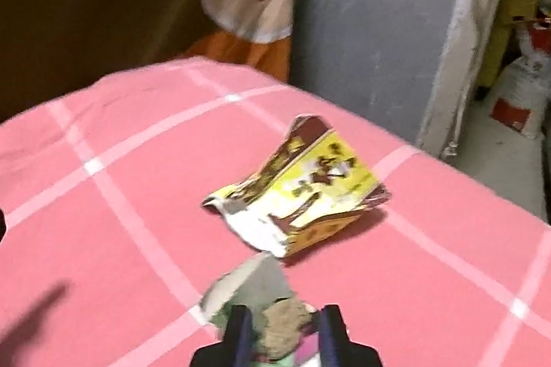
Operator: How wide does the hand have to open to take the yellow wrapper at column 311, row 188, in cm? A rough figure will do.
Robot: 5 cm
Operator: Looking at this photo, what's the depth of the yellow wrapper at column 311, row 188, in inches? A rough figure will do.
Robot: 7 in
